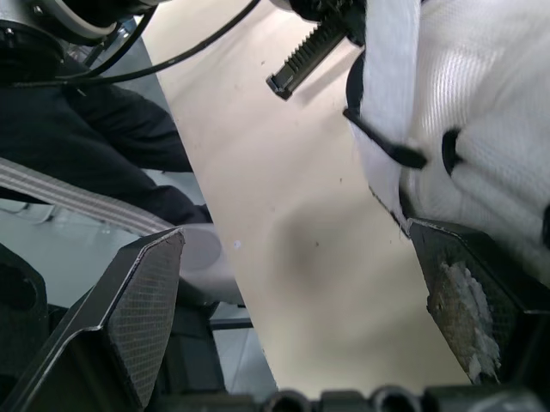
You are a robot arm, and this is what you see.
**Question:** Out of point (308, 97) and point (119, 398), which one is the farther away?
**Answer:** Point (308, 97).

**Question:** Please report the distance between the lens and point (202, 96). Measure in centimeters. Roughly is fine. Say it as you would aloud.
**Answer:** Twenty-six centimetres.

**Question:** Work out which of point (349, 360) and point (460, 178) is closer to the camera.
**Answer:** Point (460, 178).

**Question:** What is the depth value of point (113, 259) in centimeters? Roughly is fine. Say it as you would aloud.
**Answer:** Seven centimetres.

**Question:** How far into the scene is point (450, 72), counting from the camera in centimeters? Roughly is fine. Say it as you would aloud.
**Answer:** Eight centimetres.

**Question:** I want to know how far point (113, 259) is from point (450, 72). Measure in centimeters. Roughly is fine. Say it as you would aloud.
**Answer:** Nine centimetres.

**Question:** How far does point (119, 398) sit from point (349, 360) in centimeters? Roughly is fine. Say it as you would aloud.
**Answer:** Nine centimetres.

